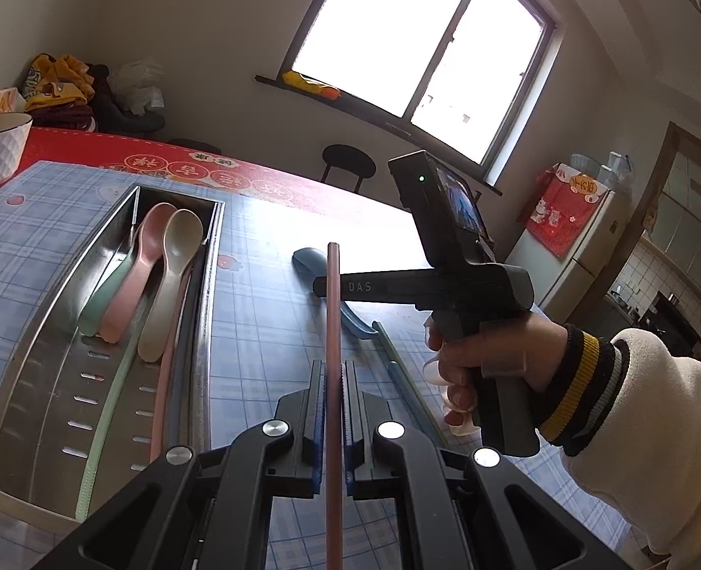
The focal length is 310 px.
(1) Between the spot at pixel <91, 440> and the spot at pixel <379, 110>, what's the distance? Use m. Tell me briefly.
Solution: 1.606m or so.
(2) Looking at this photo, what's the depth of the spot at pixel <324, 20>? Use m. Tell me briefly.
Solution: 1.035m or so.
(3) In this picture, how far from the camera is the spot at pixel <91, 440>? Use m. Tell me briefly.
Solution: Approximately 0.096m.
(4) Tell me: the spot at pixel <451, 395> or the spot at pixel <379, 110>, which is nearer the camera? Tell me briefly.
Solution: Should be the spot at pixel <451, 395>.
